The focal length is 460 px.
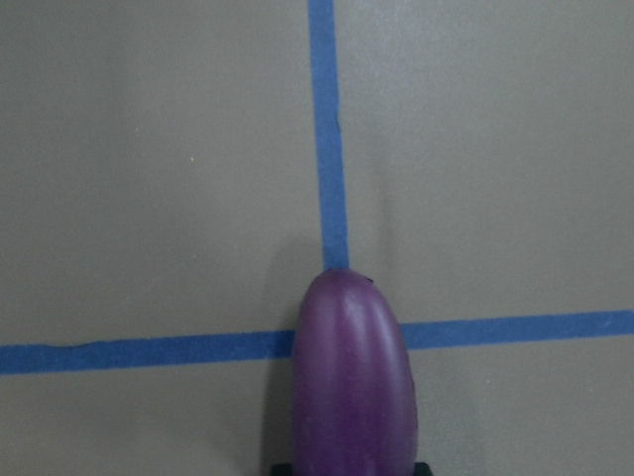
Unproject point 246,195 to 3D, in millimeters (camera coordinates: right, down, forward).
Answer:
(-27, -17, 174)

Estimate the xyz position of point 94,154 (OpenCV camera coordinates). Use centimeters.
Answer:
(-8.2, -3.1, 16.9)

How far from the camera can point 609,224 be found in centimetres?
19.0

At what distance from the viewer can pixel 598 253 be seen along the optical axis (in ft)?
0.619

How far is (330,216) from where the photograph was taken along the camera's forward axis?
6.96 inches

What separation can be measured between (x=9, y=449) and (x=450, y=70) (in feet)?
0.711

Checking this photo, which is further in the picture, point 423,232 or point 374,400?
point 423,232

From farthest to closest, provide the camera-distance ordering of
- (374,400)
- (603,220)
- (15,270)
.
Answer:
(603,220), (15,270), (374,400)

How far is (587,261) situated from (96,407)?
19.8cm

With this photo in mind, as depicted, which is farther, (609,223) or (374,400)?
(609,223)

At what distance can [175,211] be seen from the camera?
17.1cm

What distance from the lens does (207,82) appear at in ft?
0.572

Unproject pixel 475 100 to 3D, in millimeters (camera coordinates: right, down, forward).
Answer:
(64, -56, 186)

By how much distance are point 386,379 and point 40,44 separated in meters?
0.170

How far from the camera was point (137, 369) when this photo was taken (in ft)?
0.546

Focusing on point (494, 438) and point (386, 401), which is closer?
point (386, 401)

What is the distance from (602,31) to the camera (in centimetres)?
19.5

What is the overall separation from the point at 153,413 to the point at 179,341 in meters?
0.027

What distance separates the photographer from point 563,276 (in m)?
0.186

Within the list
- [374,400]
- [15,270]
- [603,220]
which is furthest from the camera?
[603,220]

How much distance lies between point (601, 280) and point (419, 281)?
7.7 cm

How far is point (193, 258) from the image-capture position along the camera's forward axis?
6.72 inches

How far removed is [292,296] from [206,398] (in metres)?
0.049
